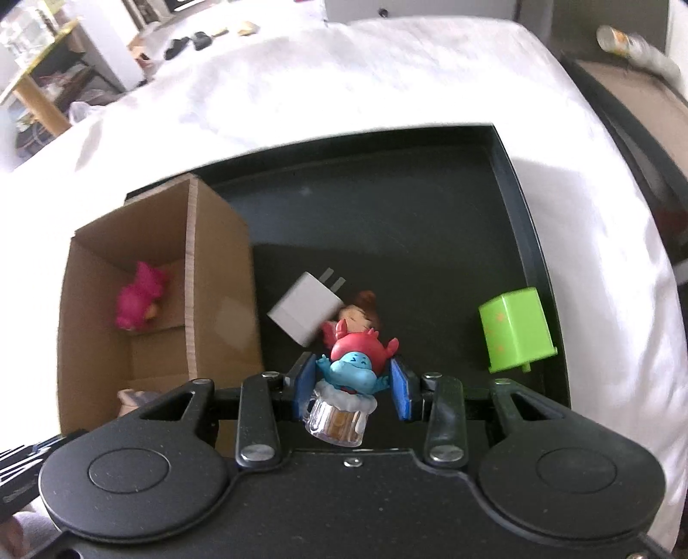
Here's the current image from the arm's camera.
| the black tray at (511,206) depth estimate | 261 mm |
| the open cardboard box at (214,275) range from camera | 194 mm |
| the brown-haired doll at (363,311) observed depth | 233 mm |
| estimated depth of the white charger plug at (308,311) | 242 mm |
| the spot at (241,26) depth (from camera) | 1300 mm |
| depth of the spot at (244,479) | 49 mm |
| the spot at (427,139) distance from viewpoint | 285 mm |
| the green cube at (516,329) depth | 195 mm |
